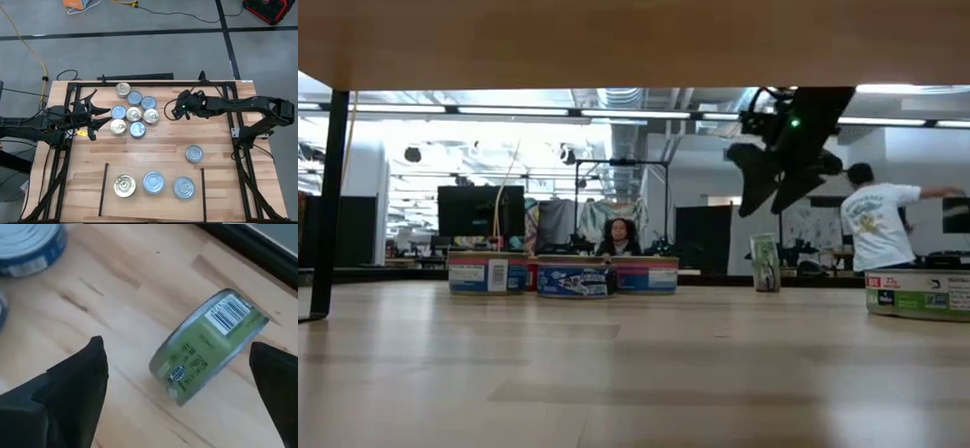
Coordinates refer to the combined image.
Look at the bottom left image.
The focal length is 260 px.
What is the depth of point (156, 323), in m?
0.23
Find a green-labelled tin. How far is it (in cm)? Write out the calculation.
Position in the image: (206, 344)
Opposite edges: (164, 383), (248, 299)
Apparent size = √((248 − 164)² + (383 − 299)²) = 119 px
True size ≈ 7.1 cm
Depth = focal length × true size ÷ apparent size = 260 × 7.1 ÷ 119 = 15.5 cm
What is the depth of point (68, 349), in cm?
21.0
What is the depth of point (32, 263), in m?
0.21
